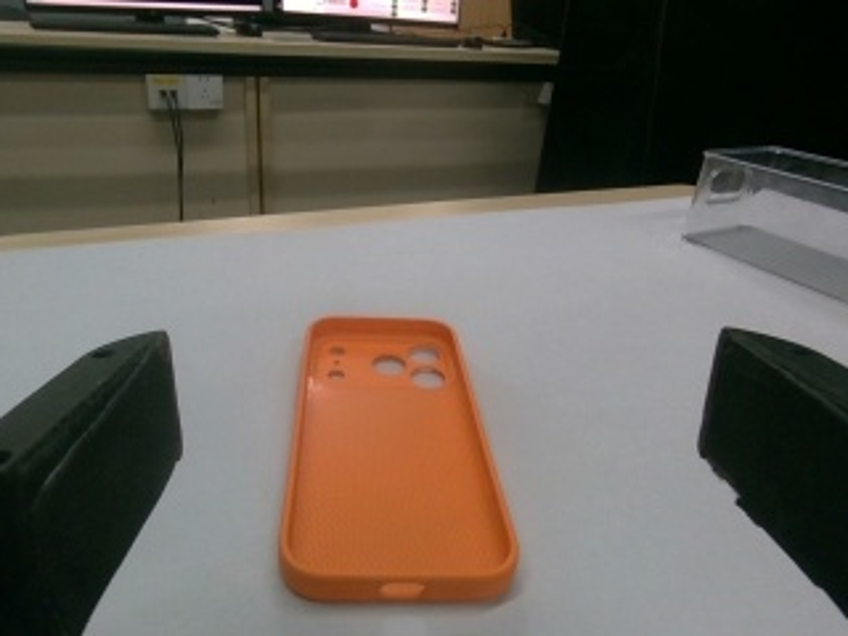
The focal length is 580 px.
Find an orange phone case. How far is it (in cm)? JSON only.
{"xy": [396, 523], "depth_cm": 20.3}
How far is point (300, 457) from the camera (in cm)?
22.7
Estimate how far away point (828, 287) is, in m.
0.400
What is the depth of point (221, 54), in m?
1.338
